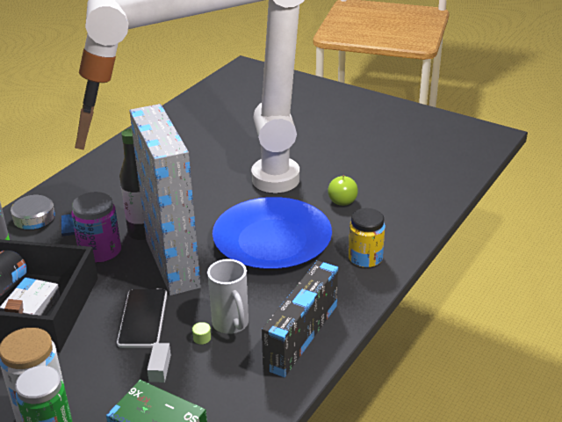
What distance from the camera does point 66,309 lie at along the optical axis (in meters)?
1.465

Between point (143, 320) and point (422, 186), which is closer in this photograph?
point (143, 320)

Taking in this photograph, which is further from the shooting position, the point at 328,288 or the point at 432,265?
the point at 432,265

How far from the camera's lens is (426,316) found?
249.5 cm

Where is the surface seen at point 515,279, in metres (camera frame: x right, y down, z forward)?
(0.723, 0.210, 2.627)

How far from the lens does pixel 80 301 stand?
1.530 m

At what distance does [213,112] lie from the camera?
2146 mm

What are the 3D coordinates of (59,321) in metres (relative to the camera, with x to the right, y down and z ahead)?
(-0.375, 0.186, 1.438)

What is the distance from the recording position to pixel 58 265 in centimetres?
159.8

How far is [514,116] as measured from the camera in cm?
346.7

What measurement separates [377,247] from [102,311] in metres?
0.520

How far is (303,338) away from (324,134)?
2.417 feet

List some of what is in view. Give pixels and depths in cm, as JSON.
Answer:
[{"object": "box", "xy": [166, 197], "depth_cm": 144.9}, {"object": "jar", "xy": [42, 396], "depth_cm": 116.9}]

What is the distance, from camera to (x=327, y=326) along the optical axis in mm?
1496

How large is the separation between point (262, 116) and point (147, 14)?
0.320m

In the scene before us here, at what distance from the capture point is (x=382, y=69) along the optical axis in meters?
3.843

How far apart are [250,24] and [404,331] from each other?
7.555 feet

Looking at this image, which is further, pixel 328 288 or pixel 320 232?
pixel 320 232
